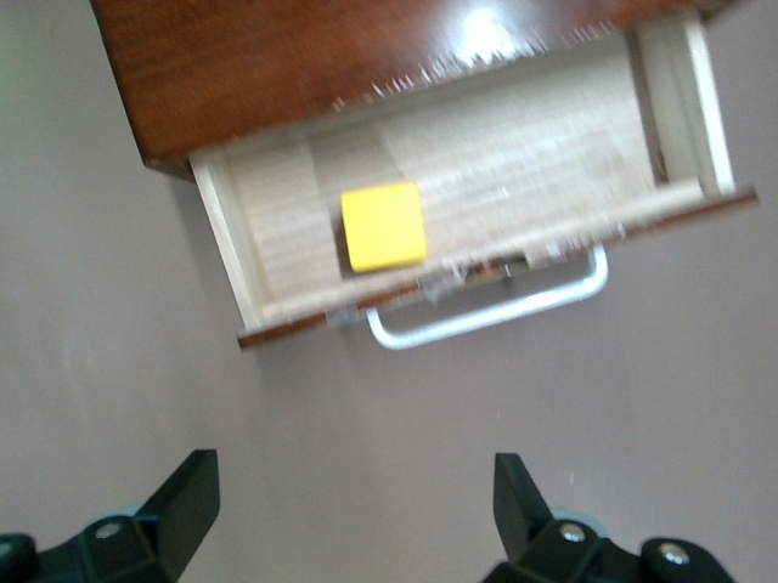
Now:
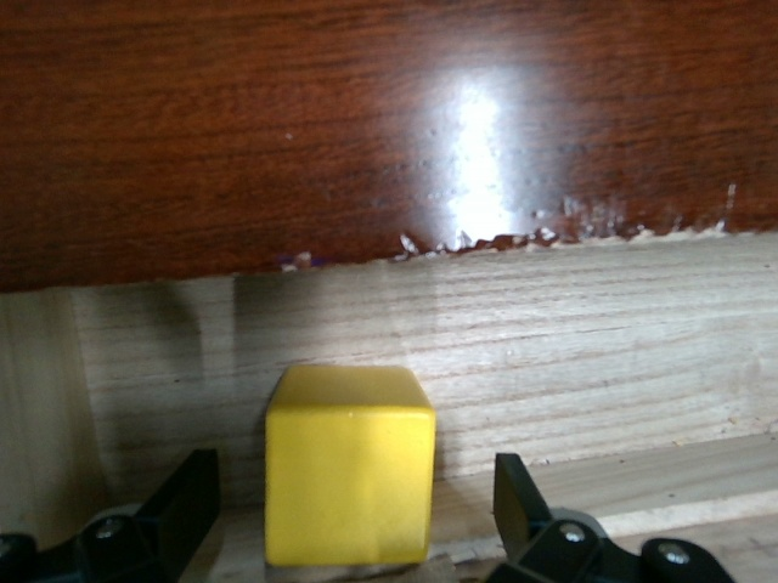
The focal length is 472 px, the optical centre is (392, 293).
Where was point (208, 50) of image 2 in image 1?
[293, 36]
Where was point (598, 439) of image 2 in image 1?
[528, 214]
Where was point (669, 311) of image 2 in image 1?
[555, 132]
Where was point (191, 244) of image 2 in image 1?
[300, 105]
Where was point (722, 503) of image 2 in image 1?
[587, 219]
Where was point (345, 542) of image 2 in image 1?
[385, 252]
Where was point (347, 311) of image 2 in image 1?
[372, 165]
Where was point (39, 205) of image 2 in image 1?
[248, 102]
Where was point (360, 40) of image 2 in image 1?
[344, 19]
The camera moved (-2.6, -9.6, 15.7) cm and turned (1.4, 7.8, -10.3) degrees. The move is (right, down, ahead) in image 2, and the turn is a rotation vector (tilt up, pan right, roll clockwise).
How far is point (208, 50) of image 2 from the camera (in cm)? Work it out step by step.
In image 1: (293, 36)
Lens distortion: small
Corrected for the turn = (293, 36) rotated by (-1.4, -7.8, 10.3) degrees = (274, 23)
Disparity in x = 274 - 208 = 66 px
Pixels from centre = 274 - 392 = -118 px
Depth = (focal length * move right - pixels from centre * move ahead) / disparity = (472 * (-2.6) - (-118) * 15.7) / 66 = (-1227.2 - (-1852.6)) / 66 = 625.4 / 66 = 9.5 cm
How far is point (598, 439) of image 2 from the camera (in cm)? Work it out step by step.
In image 1: (528, 214)
Lens distortion: small
Corrected for the turn = (528, 214) rotated by (-1.4, -7.8, 10.3) degrees = (471, 247)
Disparity in y = 247 - 439 = -192 px
Pixels from centre = 247 - 293 = -46 px
Depth = (focal length * move down - pixels from centre * move ahead) / disparity = (472 * (-9.6) - (-46) * 15.7) / (-192) = (-4531.2 - (-722.2)) / (-192) = -3809 / (-192) = 19.8 cm
